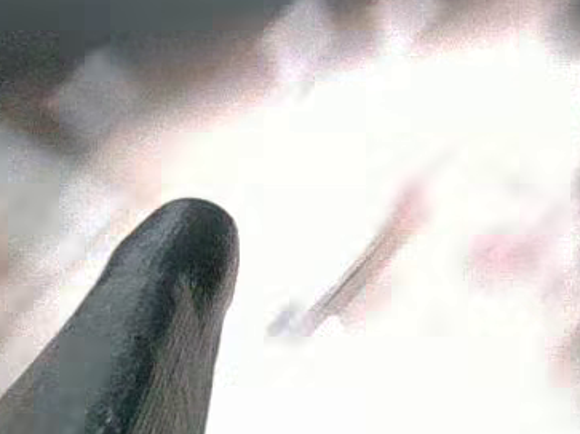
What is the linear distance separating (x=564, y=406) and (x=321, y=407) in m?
0.309

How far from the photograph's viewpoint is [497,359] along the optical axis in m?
0.805

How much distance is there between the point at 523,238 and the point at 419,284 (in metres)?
0.158

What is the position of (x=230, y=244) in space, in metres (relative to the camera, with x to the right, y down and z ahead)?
(-0.009, 0.004, 0.100)

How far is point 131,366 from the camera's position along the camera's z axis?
2.47 inches

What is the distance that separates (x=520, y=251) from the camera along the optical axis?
0.859 meters

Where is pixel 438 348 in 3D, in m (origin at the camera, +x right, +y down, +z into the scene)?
(0.195, 0.174, 0.838)

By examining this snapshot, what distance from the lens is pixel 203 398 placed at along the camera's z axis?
0.262ft

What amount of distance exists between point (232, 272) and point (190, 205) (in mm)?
12

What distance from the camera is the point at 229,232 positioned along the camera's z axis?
0.100 metres

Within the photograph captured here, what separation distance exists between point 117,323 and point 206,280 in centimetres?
1.7

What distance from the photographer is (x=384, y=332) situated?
87.5 cm

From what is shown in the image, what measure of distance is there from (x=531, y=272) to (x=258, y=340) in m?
0.394

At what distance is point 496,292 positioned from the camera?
845mm

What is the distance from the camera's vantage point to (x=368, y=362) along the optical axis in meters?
0.864

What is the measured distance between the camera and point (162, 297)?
0.072 metres

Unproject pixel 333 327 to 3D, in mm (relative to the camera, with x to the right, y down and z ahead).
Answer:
(61, 155, 906)
